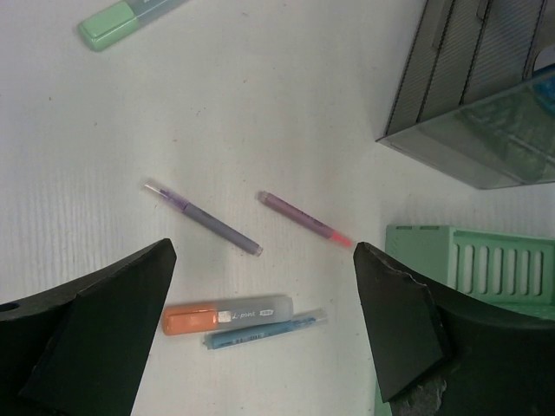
After mirroring the image left-to-right, which would appear higher, the purple pen at (170,197) or the green highlighter at (118,21)? Return JSON.
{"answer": "the green highlighter"}
With y measured downward from the top of the image, whose center has the higher y number, the orange highlighter at (231,314) or the purple pen at (170,197)? Return JSON.
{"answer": "the orange highlighter"}
If you removed whichever of the orange highlighter at (231,314) or the green highlighter at (118,21) is further right in the image, which would remain? Return JSON.
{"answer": "the green highlighter"}
Moving your eyes upward from the bottom of the picture, which do you hit first: the orange highlighter at (231,314) or the green highlighter at (118,21)? Return JSON.
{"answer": "the orange highlighter"}
Suppose the robot is aiming for the green highlighter at (118,21) but is positioned above the orange highlighter at (231,314) by mistake. To fix this, should it move left or right? Return JSON.
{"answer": "left"}
